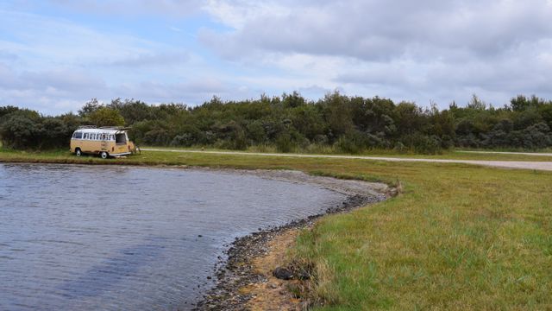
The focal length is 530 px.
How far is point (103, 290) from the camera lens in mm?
9789

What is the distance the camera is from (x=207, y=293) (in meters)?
9.62

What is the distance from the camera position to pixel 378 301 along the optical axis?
745 centimetres

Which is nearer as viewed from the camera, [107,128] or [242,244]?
[242,244]

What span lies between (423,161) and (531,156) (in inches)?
494

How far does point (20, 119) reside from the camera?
43.5 m

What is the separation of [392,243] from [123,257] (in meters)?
6.03

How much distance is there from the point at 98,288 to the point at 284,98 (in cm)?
6685

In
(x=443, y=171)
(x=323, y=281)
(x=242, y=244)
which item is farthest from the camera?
(x=443, y=171)

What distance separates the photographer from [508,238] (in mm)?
10828

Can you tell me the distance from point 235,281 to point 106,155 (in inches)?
1223

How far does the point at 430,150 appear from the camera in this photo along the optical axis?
4781 centimetres

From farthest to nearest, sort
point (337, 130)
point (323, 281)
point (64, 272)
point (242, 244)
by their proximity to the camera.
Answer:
point (337, 130), point (242, 244), point (64, 272), point (323, 281)

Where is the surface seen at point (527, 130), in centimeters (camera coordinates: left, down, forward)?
(-2691, -263, 5650)

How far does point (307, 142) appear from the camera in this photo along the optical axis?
51.9 metres

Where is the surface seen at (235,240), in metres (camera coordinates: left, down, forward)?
(1.09, 2.25, 13.99)

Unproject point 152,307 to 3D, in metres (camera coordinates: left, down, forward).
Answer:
(2.09, 2.57, 8.92)

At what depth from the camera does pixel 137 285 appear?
1012cm

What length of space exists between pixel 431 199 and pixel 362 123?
4179 cm

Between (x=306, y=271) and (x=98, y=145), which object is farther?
(x=98, y=145)

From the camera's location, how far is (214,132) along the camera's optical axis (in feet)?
190

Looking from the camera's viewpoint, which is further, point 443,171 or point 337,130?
point 337,130

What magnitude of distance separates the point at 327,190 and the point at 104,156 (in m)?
20.8
